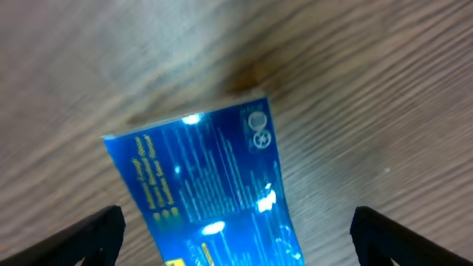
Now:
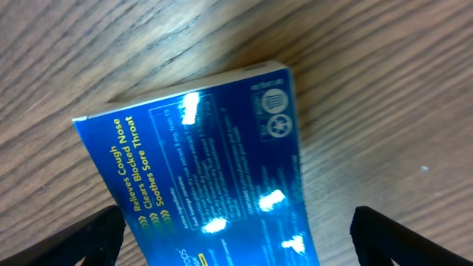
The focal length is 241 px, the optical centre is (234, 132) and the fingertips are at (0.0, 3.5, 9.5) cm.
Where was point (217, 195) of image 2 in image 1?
[216, 194]
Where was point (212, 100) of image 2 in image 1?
[210, 122]
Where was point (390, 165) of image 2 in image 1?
[359, 168]
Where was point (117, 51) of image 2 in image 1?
[135, 84]
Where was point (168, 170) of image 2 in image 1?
[177, 175]
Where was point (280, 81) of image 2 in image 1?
[261, 106]
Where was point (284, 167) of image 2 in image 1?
[267, 171]
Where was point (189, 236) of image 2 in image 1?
[194, 228]
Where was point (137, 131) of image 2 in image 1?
[153, 146]
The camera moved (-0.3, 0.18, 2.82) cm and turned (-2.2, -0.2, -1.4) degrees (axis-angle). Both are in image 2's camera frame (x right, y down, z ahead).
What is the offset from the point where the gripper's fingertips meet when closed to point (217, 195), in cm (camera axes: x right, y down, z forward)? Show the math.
Match in image 1: (216, 194)
Lens distortion: small
Corrected for the turn = (216, 194) rotated by (2.2, 0.2, 1.4) degrees = (216, 184)
Shift in y = 184 - 195 = -11 px
Pixels from centre = 184 - 132 = 52 px
Depth = (focal length × move down - pixels from centre × move ahead) / shift = (241 × 0.18 - 52 × 2.82) / (-11) = (43.38 - 146.64) / (-11) = -103.26 / (-11) = 9.4 cm
Right of the camera = (x - centre x) × depth / focal length = (217 - 234) × 9.4 / 241 = -0.7 cm
Down from the camera = (y - centre y) × depth / focal length = (195 - 132) × 9.4 / 241 = 2.5 cm
Offset = (right, down, depth) - fingertips = (-0.7, 2.5, 9.4) - (0.0, 3.5, 9.5) = (-0.7, -1.0, -0.1) cm
Would the fingertips close on that exact spot? yes
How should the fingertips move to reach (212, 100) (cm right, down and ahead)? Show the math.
Match in image 1: (210, 122)
Lens distortion: small
Corrected for the turn = (210, 122) rotated by (2.2, 0.2, 1.4) degrees = (211, 112)
Shift in y = 112 - 100 = 12 px
Pixels from centre = 112 - 132 = -20 px
Depth = (focal length × move down - pixels from centre × move ahead) / shift = (241 × 0.18 - (-20) × 2.82) / 12 = (43.38 - (-56.4)) / 12 = 99.78 / 12 = 8.3 cm
Right of the camera = (x - centre x) × depth / focal length = (212 - 234) × 8.3 / 241 = -0.8 cm
Down from the camera = (y - centre y) × depth / focal length = (100 - 132) × 8.3 / 241 = -1.1 cm
Offset = (right, down, depth) - fingertips = (-0.8, -1.1, 8.3) - (0.0, 3.5, 9.5) = (-0.8, -4.6, -1.2) cm
Would the fingertips close on that exact spot? no
